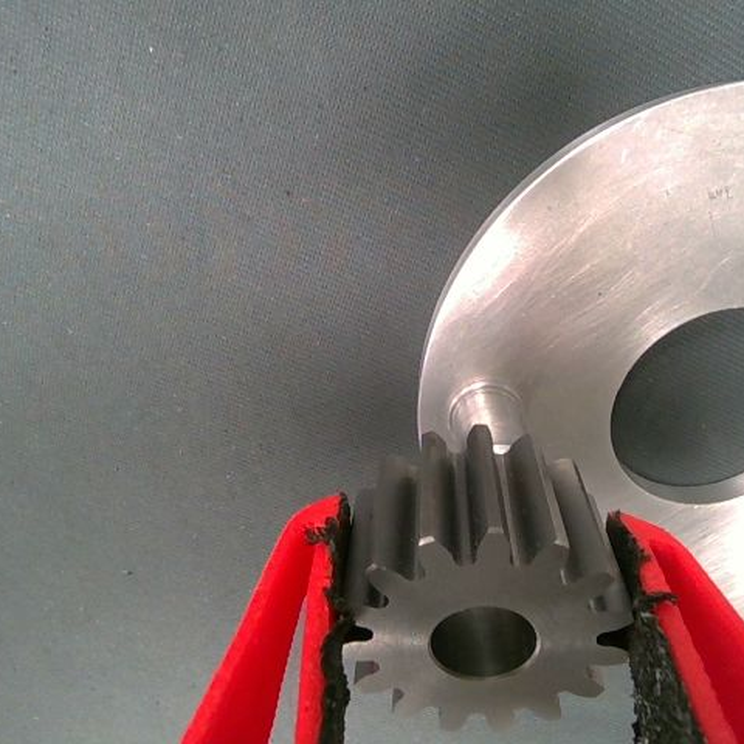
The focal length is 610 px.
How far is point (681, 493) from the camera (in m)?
0.149
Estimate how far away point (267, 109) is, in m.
0.112
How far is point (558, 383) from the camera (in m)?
0.131
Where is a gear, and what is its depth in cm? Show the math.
Position in the image: (484, 589)
Opposite edges: (347, 581), (618, 573)
Size in the image = sqrt((618 - 347)^2 + (581 - 573)^2) = 271 px
True size: about 3.5 cm
Distance from the camera = focal length * true size / size in the image = 610 * 3.5 / 271 = 7.9 cm
